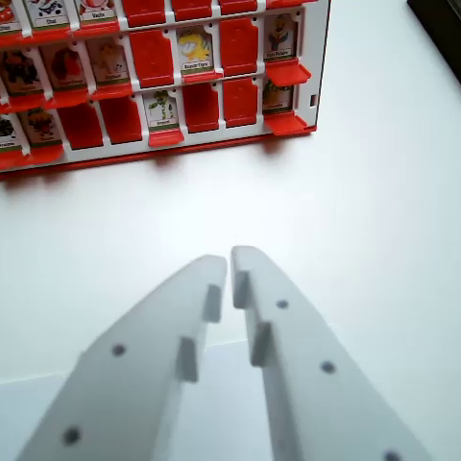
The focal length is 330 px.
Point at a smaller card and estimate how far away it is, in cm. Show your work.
Location: (159, 105)
Endpoints: (158, 92), (164, 129)
Size in the image = sqrt((164 - 158)^2 + (129 - 92)^2) = 37 px
Actual size: about 2.8 cm
Depth = focal length * actual size / size in the image = 330 * 2.8 / 37 = 25.0 cm
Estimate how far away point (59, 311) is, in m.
0.248
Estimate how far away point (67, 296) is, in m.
0.251
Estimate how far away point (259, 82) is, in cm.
25.8
